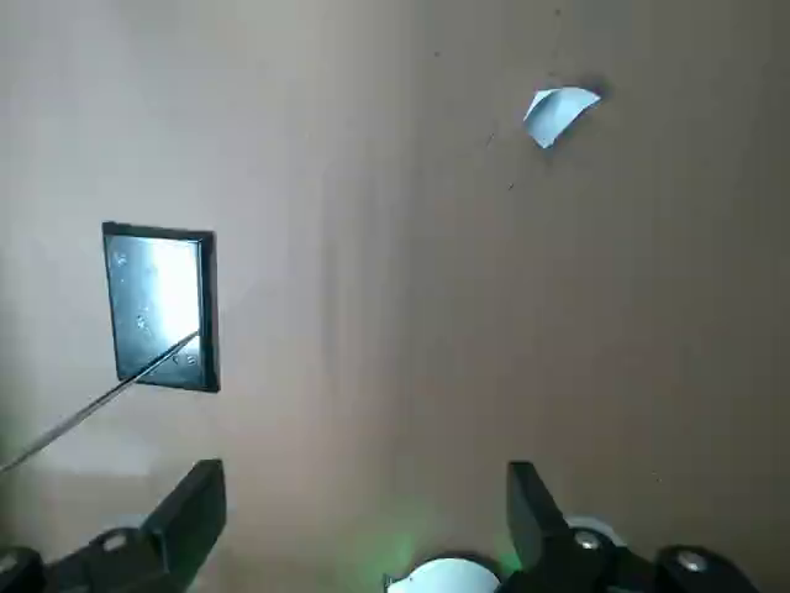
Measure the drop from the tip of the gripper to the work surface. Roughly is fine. Approx. 16 inches
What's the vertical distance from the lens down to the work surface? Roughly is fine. Approx. 21 inches
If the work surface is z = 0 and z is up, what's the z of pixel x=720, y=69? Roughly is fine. Approx. 0 inches
